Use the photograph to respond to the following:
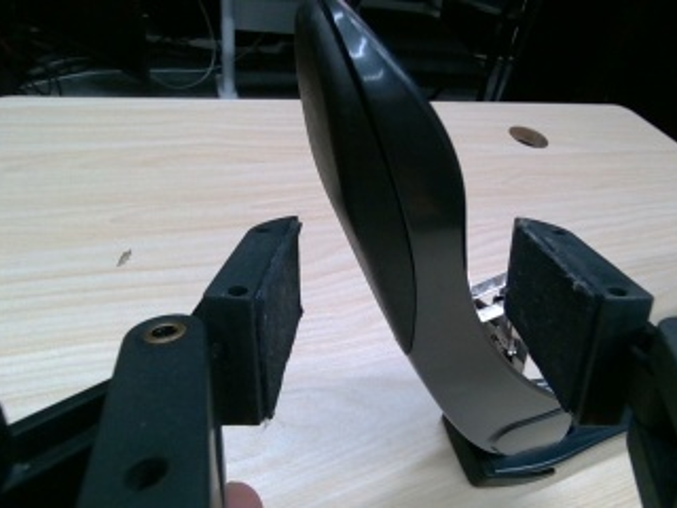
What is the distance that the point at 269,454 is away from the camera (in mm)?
237

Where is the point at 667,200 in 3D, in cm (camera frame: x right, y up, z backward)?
(37.0, 6.1, -48.6)

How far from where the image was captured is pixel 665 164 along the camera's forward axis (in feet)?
1.814

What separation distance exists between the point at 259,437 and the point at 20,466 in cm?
19.2

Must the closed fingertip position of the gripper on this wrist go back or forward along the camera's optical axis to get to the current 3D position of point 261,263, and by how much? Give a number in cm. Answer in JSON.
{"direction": "back", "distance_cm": 2.5}

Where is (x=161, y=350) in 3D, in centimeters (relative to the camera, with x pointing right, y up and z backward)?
(-2.5, -1.4, -6.8)

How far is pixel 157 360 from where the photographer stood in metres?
0.066

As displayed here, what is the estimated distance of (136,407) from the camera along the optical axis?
0.058 metres

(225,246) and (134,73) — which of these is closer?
(225,246)

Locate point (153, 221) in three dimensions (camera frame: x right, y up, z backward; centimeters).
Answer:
(-13.3, 2.4, -34.4)

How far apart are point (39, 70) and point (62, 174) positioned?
1.590m

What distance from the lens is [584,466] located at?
25.3 centimetres

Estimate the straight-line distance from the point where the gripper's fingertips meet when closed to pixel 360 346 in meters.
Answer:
0.186

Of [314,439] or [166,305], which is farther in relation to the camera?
[166,305]

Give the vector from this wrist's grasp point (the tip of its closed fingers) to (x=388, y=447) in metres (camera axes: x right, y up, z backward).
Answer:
(0.009, -0.097, -0.135)

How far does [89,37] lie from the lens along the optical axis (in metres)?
1.539

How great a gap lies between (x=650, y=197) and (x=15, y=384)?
1.902ft

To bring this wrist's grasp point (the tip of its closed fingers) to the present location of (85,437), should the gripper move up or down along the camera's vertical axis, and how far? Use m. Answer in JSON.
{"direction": "down", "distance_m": 0.018}

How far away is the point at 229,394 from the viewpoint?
3.19 inches

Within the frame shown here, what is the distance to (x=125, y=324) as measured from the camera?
0.279 m

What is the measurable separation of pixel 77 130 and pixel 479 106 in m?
0.446

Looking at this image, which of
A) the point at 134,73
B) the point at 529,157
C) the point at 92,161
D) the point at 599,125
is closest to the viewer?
the point at 92,161

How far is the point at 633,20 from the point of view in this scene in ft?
3.928

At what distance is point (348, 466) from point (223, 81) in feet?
5.448

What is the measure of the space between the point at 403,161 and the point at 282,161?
34.5 centimetres

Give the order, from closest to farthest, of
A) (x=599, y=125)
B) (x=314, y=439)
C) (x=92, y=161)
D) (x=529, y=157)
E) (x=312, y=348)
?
(x=314, y=439) → (x=312, y=348) → (x=92, y=161) → (x=529, y=157) → (x=599, y=125)

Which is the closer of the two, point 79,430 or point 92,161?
point 79,430
